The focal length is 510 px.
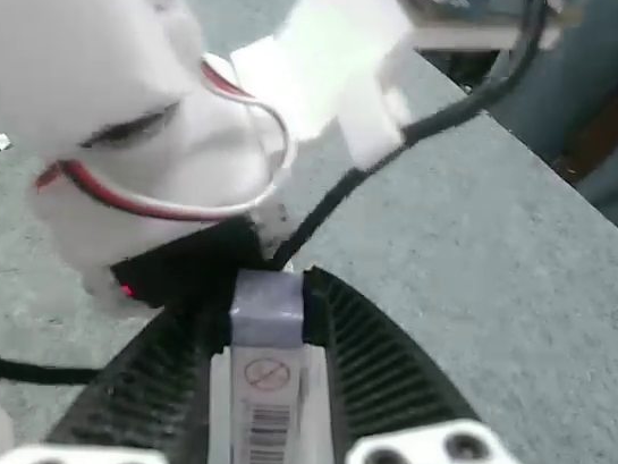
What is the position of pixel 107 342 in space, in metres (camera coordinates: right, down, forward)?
(-0.121, 0.066, 0.310)

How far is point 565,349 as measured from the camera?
38.4 cm

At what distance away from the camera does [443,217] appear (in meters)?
0.431

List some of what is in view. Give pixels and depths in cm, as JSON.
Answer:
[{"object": "white barcoded stick", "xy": [264, 404], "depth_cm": 13.2}]

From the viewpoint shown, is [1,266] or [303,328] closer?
[303,328]

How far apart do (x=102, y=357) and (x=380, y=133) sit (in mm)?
249

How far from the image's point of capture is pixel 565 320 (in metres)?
0.400

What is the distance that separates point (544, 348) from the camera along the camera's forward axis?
1.249ft

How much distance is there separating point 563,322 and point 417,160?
0.176 m

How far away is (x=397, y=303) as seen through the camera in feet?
1.225

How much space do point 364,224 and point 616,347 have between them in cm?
21.0

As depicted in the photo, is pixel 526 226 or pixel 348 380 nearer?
pixel 348 380

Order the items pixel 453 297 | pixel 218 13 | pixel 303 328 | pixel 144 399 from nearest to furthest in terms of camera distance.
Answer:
pixel 144 399, pixel 303 328, pixel 453 297, pixel 218 13

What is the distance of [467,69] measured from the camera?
5.309 feet

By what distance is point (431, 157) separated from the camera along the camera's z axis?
46.9cm

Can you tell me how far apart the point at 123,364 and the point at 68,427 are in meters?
0.016

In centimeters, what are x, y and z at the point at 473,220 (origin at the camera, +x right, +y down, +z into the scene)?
(13.8, -1.0, 43.7)

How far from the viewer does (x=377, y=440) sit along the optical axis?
0.080m
